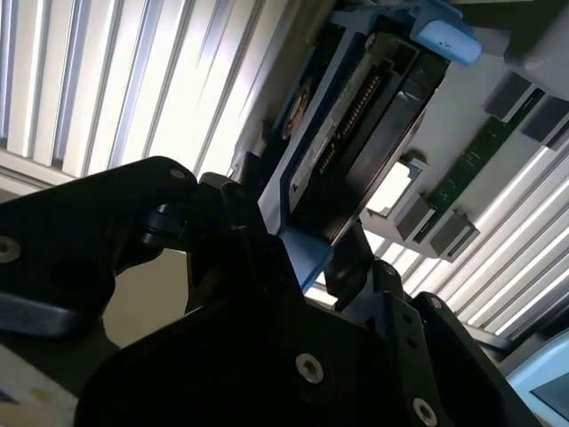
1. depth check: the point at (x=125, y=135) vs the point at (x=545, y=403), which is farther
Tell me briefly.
It's the point at (x=545, y=403).
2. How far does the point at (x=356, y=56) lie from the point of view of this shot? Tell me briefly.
Depth: 117 millimeters.
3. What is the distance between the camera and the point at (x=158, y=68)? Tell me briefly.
The point at (x=158, y=68) sits about 237 millimeters away.
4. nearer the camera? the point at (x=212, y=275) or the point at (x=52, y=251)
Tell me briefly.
It looks like the point at (x=52, y=251) is nearer.
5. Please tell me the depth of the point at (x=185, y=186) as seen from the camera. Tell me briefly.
The depth is 105 millimeters.
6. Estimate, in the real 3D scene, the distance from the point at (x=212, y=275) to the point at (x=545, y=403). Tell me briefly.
Close to 462 millimeters.
